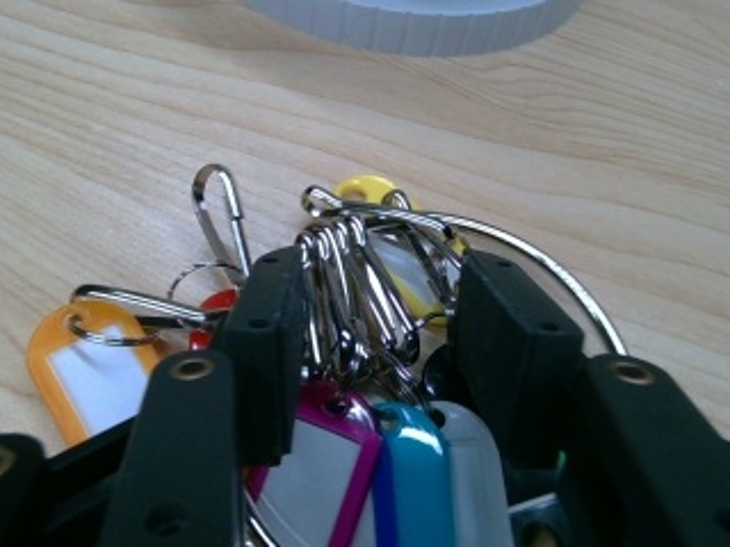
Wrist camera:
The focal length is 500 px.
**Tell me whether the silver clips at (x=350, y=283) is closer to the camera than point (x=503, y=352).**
no

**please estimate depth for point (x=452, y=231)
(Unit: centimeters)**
12.9

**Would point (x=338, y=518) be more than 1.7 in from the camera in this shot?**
yes

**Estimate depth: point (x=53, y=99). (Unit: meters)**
0.139

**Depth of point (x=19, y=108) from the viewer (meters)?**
0.136

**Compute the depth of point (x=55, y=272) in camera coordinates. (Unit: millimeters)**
114

